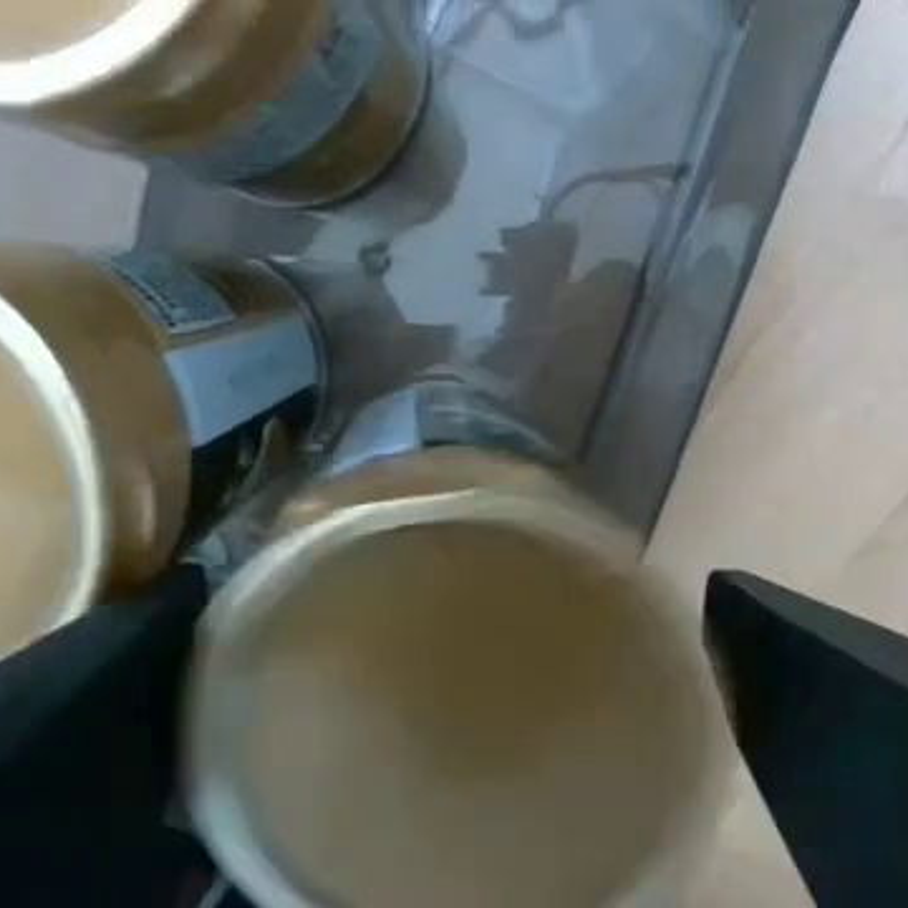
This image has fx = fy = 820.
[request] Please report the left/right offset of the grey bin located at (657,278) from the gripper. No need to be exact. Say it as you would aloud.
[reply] right six centimetres
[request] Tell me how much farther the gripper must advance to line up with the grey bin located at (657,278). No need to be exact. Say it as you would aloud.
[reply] nine centimetres
